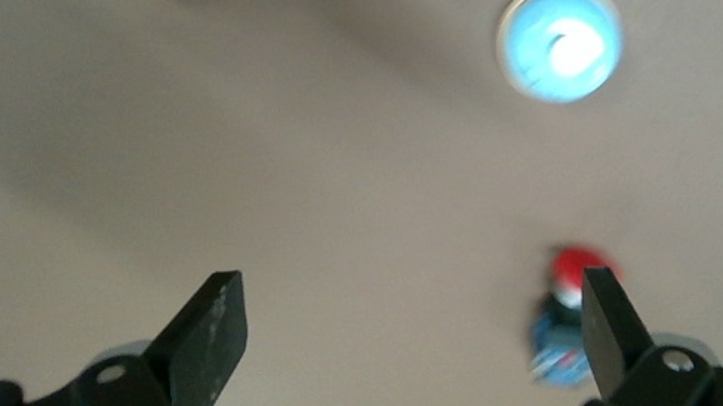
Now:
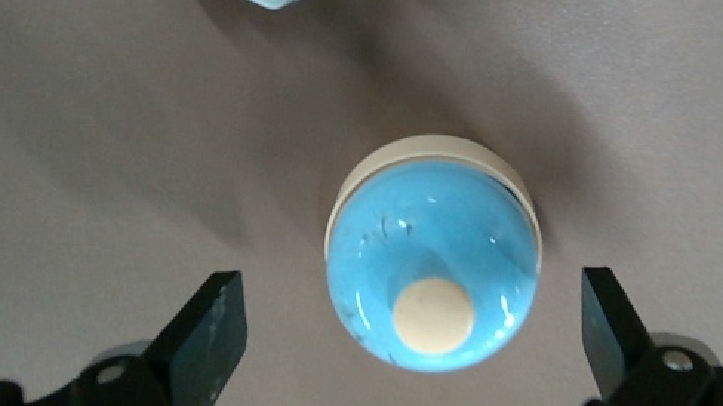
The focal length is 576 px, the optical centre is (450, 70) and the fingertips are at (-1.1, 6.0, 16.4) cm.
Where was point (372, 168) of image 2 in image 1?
out of view
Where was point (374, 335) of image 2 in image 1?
[539, 76]
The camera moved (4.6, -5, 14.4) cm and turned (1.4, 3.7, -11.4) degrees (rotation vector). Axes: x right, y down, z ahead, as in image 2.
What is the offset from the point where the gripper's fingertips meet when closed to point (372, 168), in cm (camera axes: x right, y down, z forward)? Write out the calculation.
Same point in image 1: out of view, so can't triangulate
Depth by eye ~ 16.3 cm
Right of the camera = (x - centre x) * depth / focal length = (372 - 450) * 16.3 / 576 = -2.2 cm
Down from the camera = (y - centre y) * depth / focal length = (168 - 70) * 16.3 / 576 = 2.8 cm
From the fingertips = (right, down, depth) - fingertips = (-2.2, 2.8, 16.3) - (-1.1, 6.0, 16.4) = (-1.1, -3.2, -0.1) cm
Would closing now pinch that exact spot? no
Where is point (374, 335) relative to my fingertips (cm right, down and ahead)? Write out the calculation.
Same point in image 1: (539, 76)
Lens distortion: small
With the camera's turn undone = (539, 76) rotated by (-1.4, -3.7, 11.4) degrees = (497, 104)
Shift in y = 104 - 335 = -231 px
Pixels from centre = 104 - 70 = 34 px
Depth = (focal length * move down - pixels from centre * move ahead) / shift = (576 * (-5) - 34 * 14.4) / (-231) = (-2880 - 489.6) / (-231) = -3369.6 / (-231) = 14.6 cm
Right of the camera = (x - centre x) * depth / focal length = (374 - 450) * 14.6 / 576 = -1.9 cm
Down from the camera = (y - centre y) * depth / focal length = (335 - 70) * 14.6 / 576 = 6.7 cm
From the fingertips = (right, down, depth) - fingertips = (-1.9, 6.7, 14.6) - (-1.1, 6.0, 16.4) = (-0.8, 0.7, -1.8) cm
Would closing now pinch that exact spot? yes
